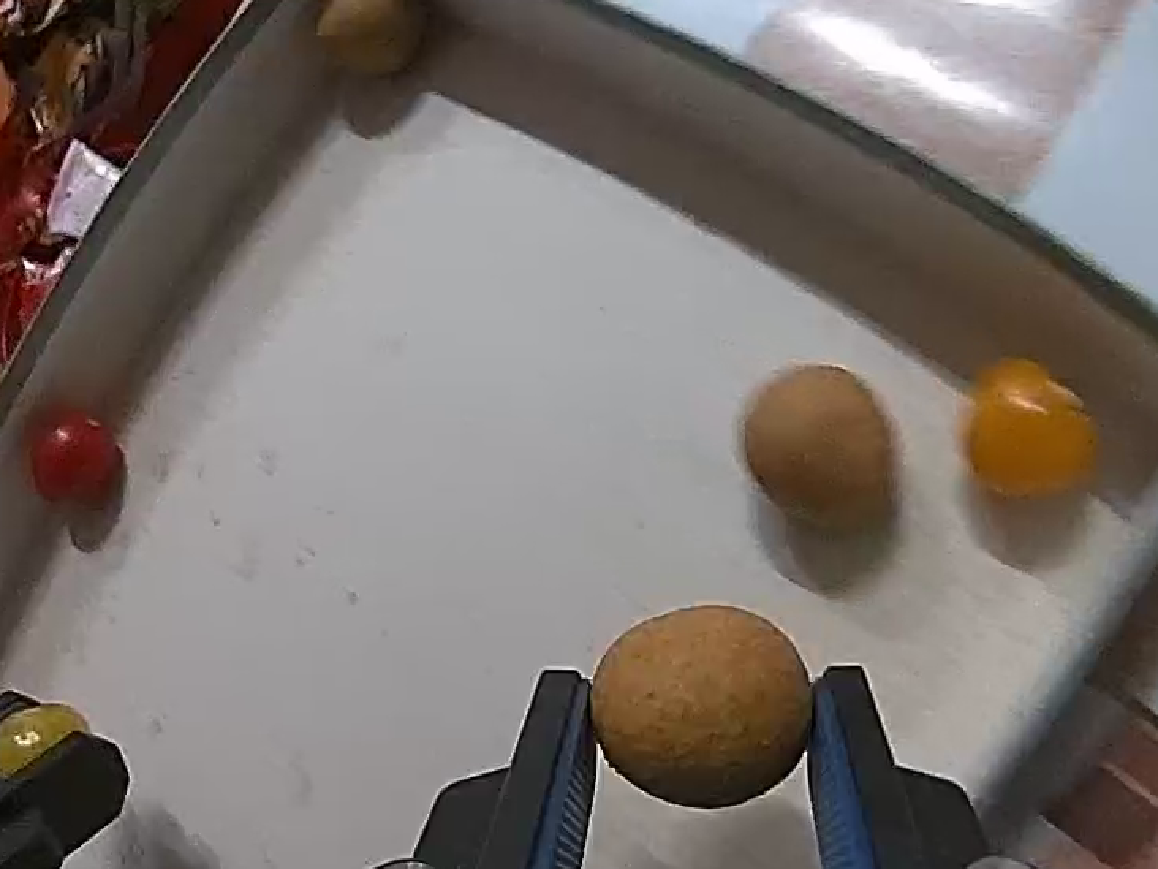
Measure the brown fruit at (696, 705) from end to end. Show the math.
Physical size ≈ 2.6 cm
Edges: (590, 705), (810, 705)
Apparent size = 810 − 590 = 220 px
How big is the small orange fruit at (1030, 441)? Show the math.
Physical size ≈ 2.1 cm
Edges: (1030, 360), (1030, 496)
Apparent size = 496 − 360 = 136 px
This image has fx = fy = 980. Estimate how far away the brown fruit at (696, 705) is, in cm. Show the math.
Depth = focal length × physical size / apparent size = 980 × 2.6 / 220 = 11.6 cm
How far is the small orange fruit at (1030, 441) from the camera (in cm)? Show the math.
Depth = focal length × physical size / apparent size = 980 × 2.1 / 136 = 15.1 cm
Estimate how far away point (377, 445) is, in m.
0.19
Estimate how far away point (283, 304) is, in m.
0.20
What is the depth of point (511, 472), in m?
0.18
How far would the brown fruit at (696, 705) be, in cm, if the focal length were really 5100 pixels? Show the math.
Depth = focal length × physical size / apparent size = 5100 × 2.6 / 220 = 60.3 cm
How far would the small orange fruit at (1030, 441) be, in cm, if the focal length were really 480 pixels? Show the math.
Depth = focal length × physical size / apparent size = 480 × 2.1 / 136 = 7.4 cm
